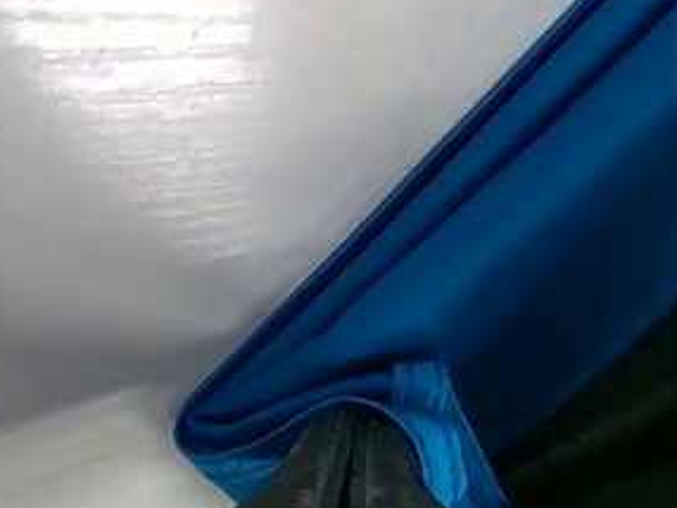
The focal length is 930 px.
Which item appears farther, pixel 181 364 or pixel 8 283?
pixel 181 364

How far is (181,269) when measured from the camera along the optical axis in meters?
0.142

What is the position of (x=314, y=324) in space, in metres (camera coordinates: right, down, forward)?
(-0.004, 0.012, 0.157)

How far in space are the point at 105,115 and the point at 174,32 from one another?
0.014m

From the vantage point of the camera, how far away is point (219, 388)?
0.511 ft

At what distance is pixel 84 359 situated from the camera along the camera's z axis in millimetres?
141

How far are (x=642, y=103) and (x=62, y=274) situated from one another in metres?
0.105

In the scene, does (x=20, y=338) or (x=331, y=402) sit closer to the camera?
(x=20, y=338)

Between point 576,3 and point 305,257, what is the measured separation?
63mm

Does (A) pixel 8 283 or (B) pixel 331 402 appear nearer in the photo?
(A) pixel 8 283

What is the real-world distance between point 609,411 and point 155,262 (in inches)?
3.37

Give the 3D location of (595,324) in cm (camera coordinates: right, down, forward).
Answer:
(5.3, 1.5, 18.8)

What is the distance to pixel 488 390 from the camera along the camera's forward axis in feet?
0.592

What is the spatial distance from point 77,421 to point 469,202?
7.4 centimetres

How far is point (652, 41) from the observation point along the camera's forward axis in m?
0.166

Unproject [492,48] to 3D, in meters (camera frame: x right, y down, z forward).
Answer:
(0.026, -0.034, 0.155)

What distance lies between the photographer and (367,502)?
10.0 cm

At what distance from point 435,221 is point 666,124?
50mm

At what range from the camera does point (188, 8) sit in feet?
0.399

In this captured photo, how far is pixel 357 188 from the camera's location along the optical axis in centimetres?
15.4

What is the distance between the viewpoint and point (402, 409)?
0.157m
